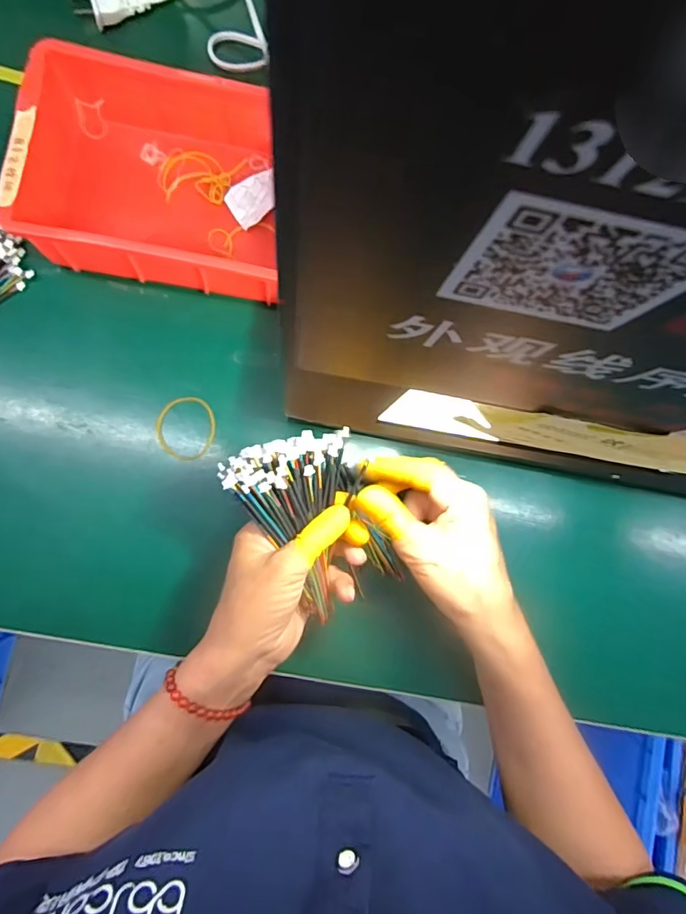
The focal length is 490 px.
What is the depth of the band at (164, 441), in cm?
36.7
